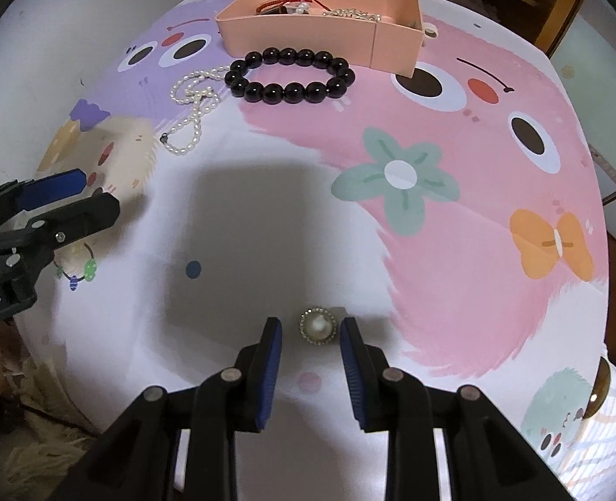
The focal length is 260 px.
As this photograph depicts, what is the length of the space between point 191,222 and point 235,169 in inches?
1.69

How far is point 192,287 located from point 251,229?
0.048 m

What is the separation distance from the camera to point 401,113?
0.527ft

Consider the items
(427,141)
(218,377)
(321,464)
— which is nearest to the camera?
(218,377)

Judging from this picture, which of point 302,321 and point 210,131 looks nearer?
point 302,321

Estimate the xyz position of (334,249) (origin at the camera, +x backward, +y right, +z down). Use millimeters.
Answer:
(-139, 14, -1)

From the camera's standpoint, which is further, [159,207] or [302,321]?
[159,207]

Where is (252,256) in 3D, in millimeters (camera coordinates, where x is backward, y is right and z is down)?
(-141, -30, 3)

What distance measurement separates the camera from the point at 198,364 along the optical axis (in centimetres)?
12.7

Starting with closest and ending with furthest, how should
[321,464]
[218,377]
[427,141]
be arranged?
[218,377] → [321,464] → [427,141]

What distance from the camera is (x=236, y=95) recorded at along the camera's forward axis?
174mm

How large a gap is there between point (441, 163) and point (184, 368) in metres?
0.202

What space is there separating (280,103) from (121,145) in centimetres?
14.6

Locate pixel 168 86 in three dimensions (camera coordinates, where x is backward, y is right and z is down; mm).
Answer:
(-189, -135, -159)

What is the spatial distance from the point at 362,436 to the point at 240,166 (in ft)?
0.569

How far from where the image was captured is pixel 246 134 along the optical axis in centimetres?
16.3

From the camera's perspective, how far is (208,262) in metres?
0.142

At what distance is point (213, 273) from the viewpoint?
0.140m

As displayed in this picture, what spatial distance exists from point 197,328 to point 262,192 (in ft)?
0.286

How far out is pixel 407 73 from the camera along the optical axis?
168 mm

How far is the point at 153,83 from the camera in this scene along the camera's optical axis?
0.195 metres

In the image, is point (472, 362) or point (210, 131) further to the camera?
point (210, 131)

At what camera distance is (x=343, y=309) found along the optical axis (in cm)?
13.0
